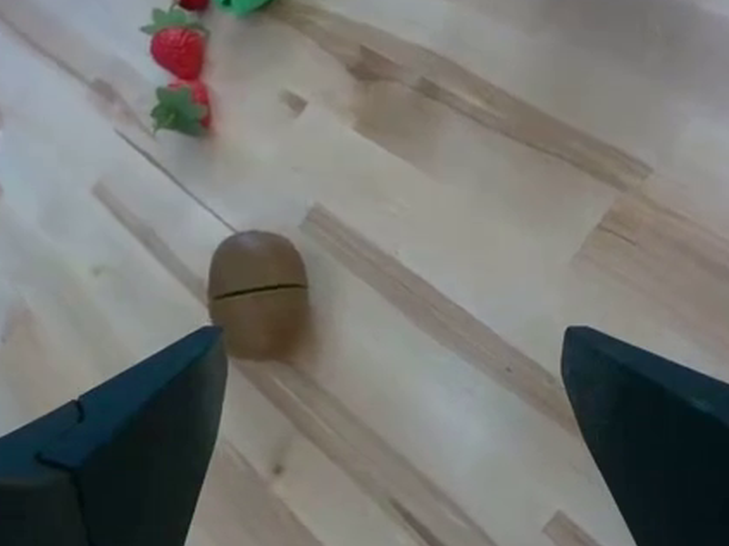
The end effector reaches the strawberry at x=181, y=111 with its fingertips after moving 115 millimetres to the left, 18 millimetres up and 243 millimetres forward.
